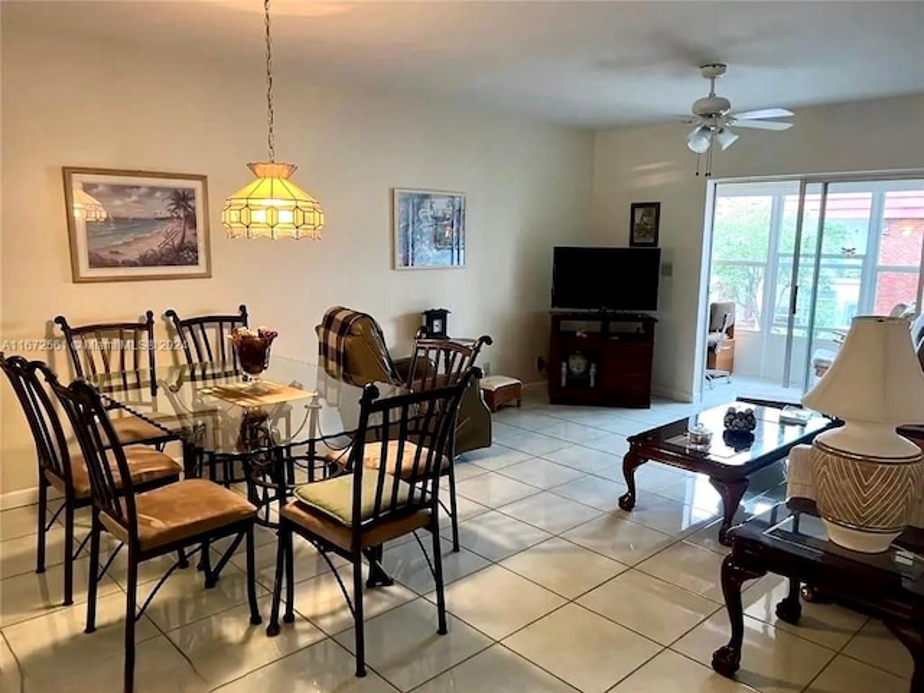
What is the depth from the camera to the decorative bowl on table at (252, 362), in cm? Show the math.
Edge pixels: (258, 328), (258, 389)
Real size across the line of sight ~ 28.4 cm
Apparent size = 389 - 328 = 61 px
Focal length ~ 680 px
Depth = focal length * real size / apparent size = 680 * 28.4 / 61 = 316.6 cm
